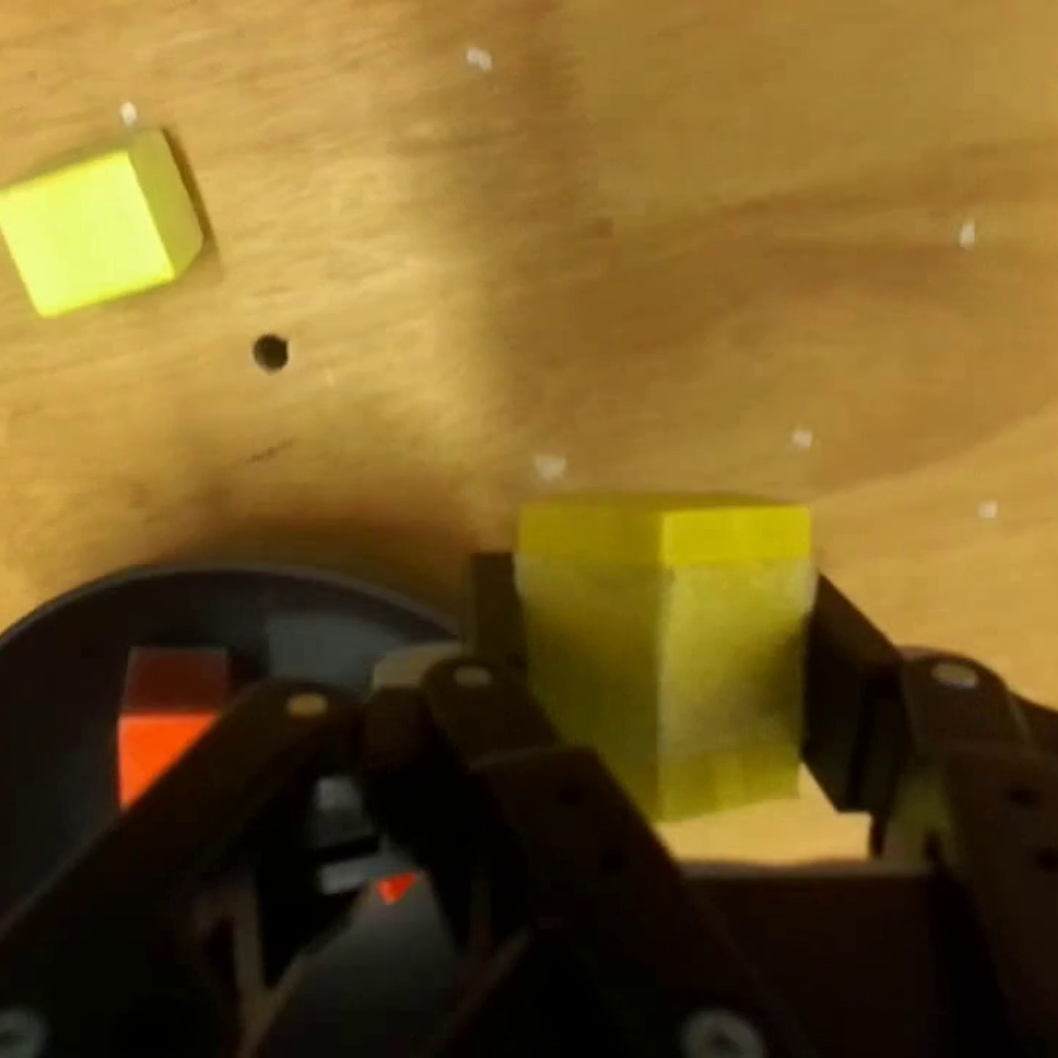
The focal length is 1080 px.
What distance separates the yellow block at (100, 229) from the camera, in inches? Roughly 9.3 inches
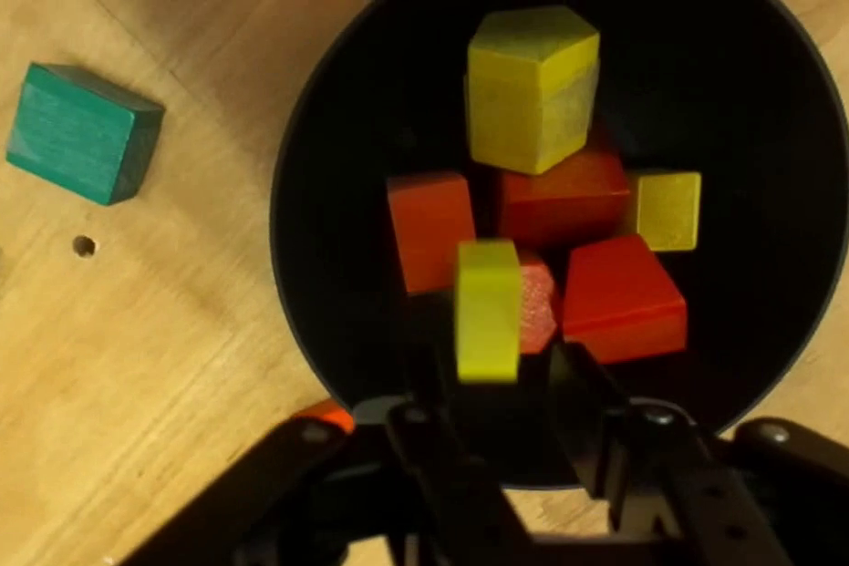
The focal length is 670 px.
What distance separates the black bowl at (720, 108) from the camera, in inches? Roughly 8.5 inches
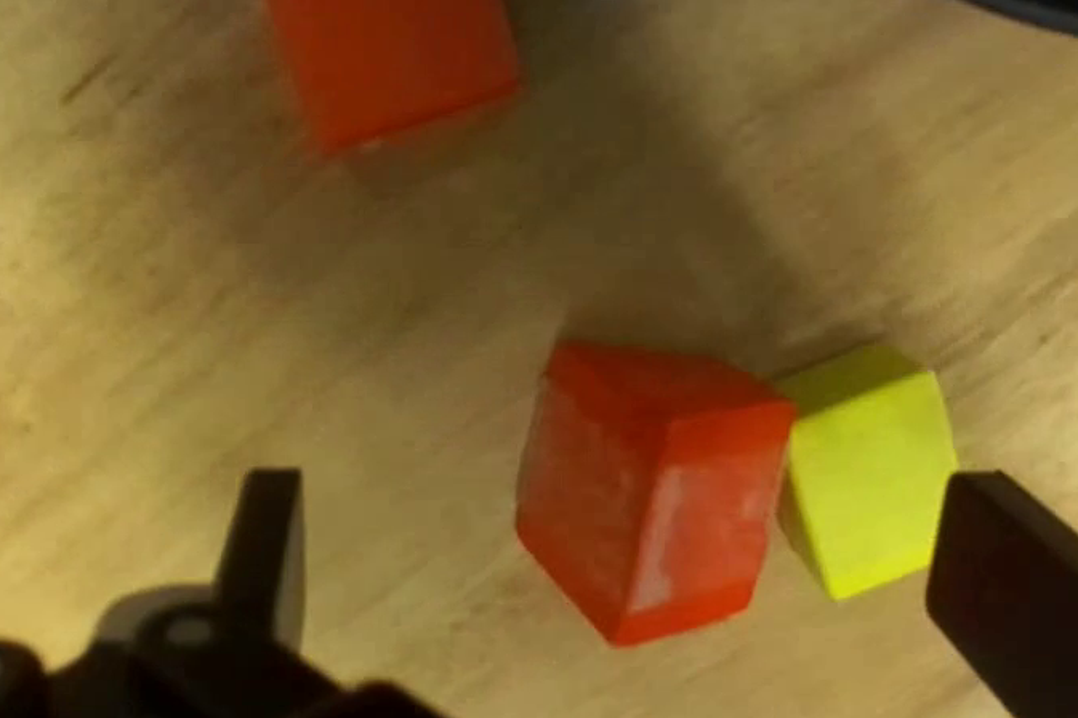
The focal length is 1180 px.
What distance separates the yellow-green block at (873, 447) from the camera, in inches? Roughly 7.9 inches
